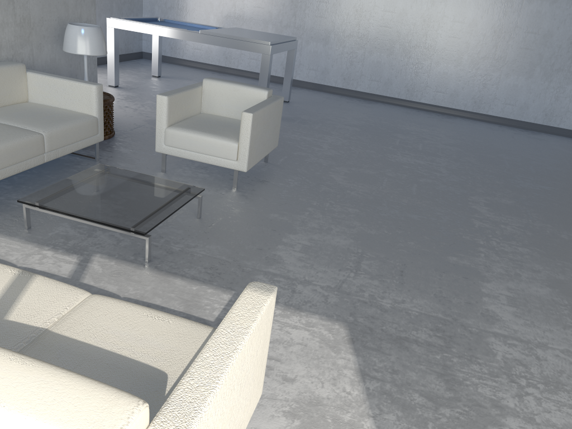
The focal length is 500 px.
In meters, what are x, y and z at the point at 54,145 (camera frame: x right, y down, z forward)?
(-1.55, -0.46, 3.32)

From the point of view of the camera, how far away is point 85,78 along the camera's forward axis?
167 inches

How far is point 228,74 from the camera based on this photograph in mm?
8269

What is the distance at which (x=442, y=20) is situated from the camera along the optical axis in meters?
7.11

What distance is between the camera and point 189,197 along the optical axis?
3.01 meters

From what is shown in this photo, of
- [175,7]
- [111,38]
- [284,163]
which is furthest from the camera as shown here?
[175,7]

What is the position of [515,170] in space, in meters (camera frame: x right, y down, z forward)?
(2.42, -0.46, 5.22)

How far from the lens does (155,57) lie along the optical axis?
713cm

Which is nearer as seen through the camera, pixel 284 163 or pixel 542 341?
pixel 542 341

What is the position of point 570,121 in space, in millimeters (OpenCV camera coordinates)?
(4099, -1339, 7134)

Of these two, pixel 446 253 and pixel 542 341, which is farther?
pixel 446 253

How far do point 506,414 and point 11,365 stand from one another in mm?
1791

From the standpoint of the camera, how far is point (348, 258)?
9.73ft

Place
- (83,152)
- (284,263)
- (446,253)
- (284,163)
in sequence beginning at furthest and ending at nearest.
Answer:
(284,163), (83,152), (446,253), (284,263)

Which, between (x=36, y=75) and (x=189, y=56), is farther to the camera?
(x=189, y=56)

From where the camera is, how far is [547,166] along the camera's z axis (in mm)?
5541

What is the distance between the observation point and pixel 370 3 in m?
7.29

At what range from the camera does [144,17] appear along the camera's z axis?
6554mm

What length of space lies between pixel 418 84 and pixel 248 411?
6.87m

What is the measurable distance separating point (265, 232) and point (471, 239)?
4.77ft

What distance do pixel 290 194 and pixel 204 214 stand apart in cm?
78

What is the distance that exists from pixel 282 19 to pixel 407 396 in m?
6.89

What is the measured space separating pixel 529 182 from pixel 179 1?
20.0 feet
